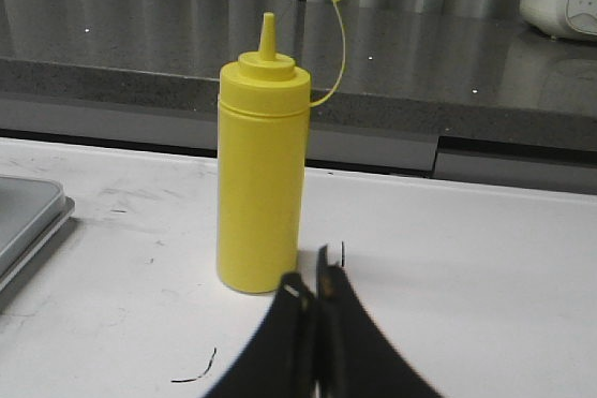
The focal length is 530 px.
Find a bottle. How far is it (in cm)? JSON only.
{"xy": [263, 119], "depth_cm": 33.5}
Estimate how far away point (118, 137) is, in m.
0.611
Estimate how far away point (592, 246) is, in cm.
50.0
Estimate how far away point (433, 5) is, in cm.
111.8
